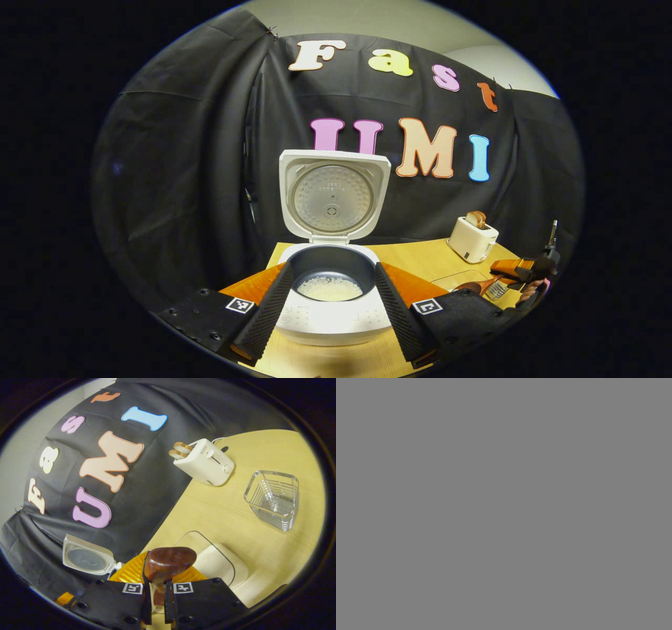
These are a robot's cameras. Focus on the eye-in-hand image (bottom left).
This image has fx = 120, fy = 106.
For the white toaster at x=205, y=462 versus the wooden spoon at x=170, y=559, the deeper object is the white toaster.
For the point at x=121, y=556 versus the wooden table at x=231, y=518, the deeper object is the point at x=121, y=556.
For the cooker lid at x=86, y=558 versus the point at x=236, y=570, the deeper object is the cooker lid at x=86, y=558.
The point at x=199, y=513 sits 42cm from the camera.
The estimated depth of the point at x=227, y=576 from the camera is 17cm.
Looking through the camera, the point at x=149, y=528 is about 75cm away.
